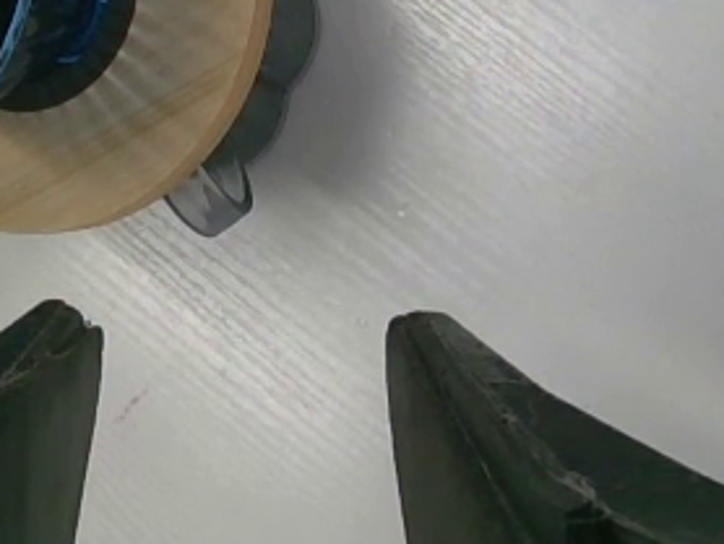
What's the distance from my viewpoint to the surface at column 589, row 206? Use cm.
~30.4 centimetres

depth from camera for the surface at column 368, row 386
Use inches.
~12.7 inches

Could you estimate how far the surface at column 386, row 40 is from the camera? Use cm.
~31.5 centimetres

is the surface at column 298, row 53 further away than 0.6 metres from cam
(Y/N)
N

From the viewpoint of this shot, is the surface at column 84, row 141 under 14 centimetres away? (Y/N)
N

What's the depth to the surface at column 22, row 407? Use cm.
~10.2 centimetres

